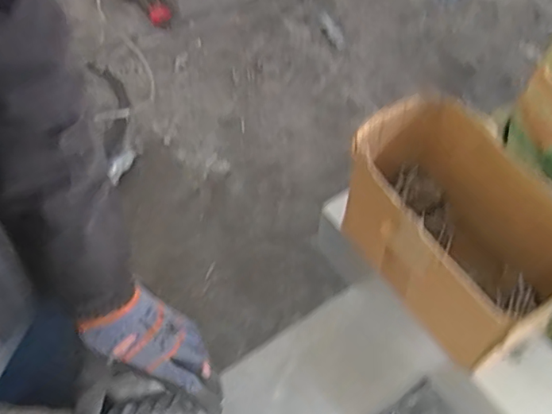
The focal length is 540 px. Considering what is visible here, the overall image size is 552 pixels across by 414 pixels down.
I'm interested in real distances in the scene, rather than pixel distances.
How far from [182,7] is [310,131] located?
68.6 cm

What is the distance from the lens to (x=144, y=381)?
0.57m

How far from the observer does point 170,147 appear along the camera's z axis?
1.71m

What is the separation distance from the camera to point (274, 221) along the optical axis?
5.036 ft

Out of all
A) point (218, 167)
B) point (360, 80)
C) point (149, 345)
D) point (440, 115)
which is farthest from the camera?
point (360, 80)

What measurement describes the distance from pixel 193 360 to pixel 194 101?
1.39 metres

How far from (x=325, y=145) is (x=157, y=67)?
2.110 feet

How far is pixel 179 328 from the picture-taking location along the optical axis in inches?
22.72

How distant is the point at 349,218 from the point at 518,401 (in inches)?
10.69

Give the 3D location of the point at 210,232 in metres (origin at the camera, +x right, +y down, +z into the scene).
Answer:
(-0.185, 0.072, 1.533)

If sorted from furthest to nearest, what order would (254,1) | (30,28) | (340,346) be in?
(254,1)
(340,346)
(30,28)

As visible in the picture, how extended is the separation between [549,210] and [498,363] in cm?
18.1

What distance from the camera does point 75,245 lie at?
1.619 ft

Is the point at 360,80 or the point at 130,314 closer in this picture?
the point at 130,314

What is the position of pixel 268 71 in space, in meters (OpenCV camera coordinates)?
(-0.023, -0.460, 1.869)

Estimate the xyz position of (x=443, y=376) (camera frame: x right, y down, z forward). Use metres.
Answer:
(0.196, 0.198, 0.618)

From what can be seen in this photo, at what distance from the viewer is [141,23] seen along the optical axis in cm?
199.6

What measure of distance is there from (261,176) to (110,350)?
1.15 meters

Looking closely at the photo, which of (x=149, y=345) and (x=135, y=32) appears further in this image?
(x=135, y=32)

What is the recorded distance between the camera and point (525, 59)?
1.92 meters

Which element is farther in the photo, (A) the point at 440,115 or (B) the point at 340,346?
(B) the point at 340,346

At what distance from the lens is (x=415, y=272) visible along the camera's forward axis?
1.808 ft

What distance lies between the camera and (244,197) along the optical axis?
1587 millimetres
